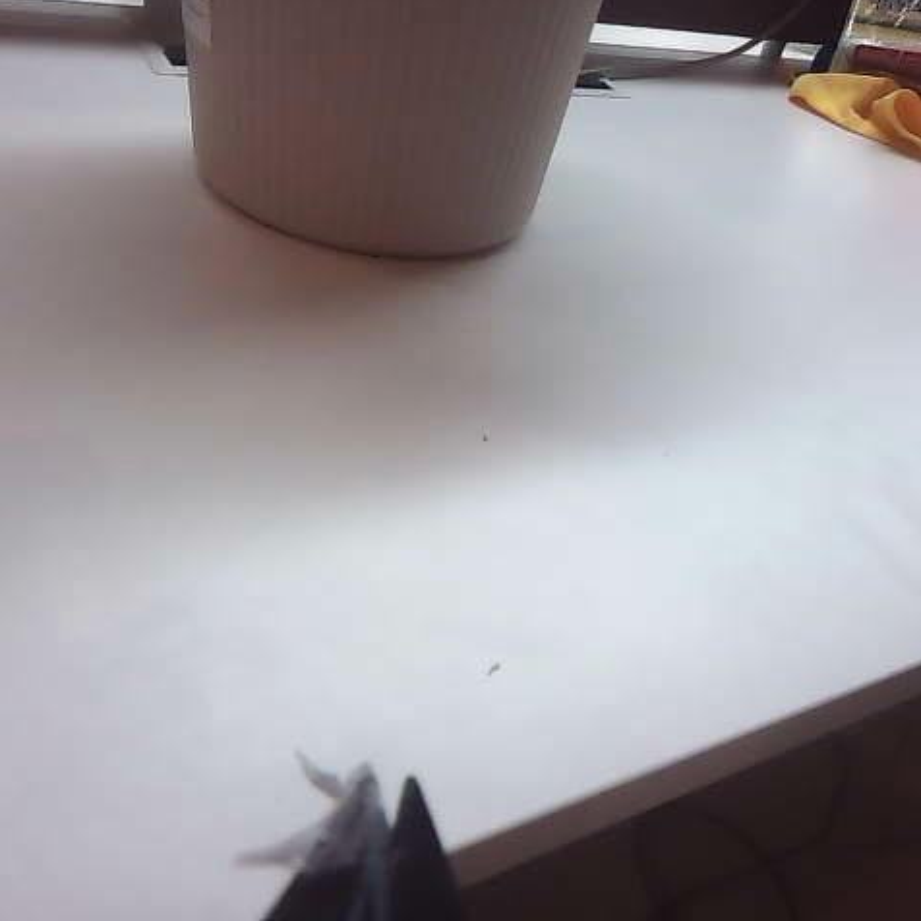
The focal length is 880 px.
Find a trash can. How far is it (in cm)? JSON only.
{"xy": [393, 109], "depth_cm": 38.9}
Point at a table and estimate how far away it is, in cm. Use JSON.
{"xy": [424, 478], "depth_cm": 31.5}
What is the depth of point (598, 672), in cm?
26.2
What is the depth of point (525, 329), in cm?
41.3
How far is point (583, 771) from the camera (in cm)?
23.6
